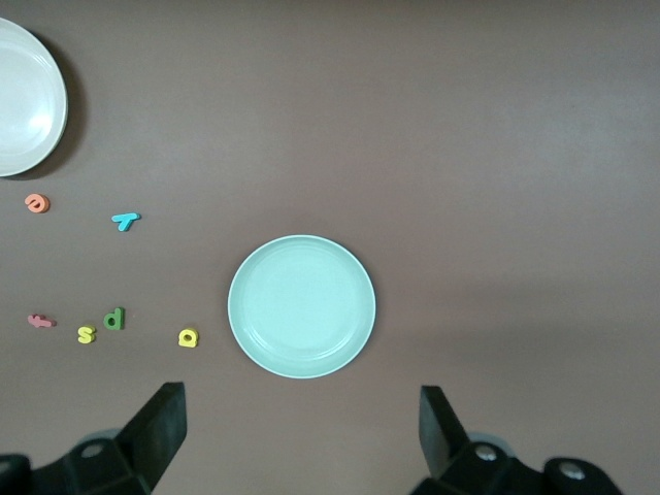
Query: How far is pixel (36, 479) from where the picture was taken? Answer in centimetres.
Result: 10.2 cm
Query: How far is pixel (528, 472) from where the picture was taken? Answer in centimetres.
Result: 10.4 cm
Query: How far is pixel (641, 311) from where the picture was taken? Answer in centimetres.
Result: 55.7 cm
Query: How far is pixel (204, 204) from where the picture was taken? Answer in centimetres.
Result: 54.6 cm
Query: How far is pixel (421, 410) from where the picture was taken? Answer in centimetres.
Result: 14.5 cm
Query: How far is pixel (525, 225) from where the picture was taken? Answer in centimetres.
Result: 54.5 cm
